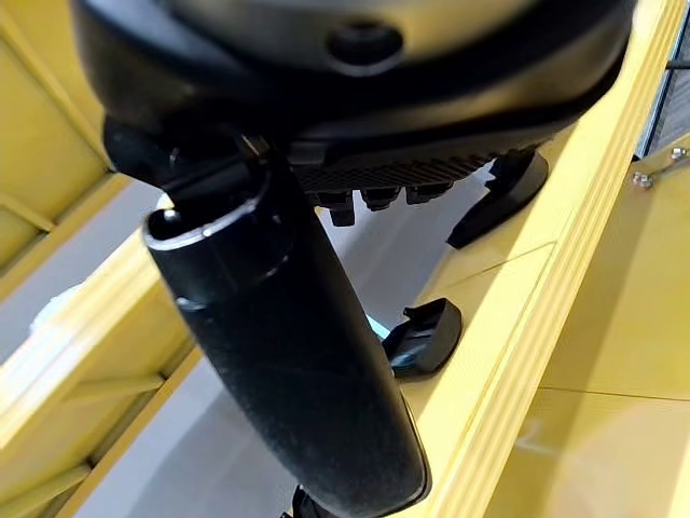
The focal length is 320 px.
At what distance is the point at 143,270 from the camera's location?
328 mm

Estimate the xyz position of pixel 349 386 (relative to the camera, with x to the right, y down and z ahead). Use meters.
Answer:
(0.001, 0.025, 0.069)

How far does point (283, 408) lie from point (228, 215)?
4.0cm

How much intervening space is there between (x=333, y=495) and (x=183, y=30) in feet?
0.323

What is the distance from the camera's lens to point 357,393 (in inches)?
2.76

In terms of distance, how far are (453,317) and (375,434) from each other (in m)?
0.455

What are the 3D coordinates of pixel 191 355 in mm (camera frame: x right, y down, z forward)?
(-345, 198, 741)

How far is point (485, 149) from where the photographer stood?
62 mm

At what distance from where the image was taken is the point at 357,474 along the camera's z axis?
3.16 inches

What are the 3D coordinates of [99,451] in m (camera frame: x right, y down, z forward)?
(-0.469, 0.353, 0.626)

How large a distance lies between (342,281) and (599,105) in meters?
0.738

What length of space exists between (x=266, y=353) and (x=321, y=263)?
0.79 inches

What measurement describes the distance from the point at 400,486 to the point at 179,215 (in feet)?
0.291

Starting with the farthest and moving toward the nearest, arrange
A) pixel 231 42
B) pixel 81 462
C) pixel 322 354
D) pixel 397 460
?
pixel 81 462 → pixel 397 460 → pixel 322 354 → pixel 231 42

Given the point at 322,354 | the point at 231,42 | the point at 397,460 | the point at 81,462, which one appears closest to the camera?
the point at 231,42

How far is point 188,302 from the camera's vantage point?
59mm

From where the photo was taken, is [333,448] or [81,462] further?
[81,462]

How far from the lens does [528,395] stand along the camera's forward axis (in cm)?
34.8

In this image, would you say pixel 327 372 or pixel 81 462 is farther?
pixel 81 462

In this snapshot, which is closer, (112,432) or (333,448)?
(333,448)

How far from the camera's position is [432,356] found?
467 millimetres

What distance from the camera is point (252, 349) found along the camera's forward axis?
6.1cm

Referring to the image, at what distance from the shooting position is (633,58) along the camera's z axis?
0.567m
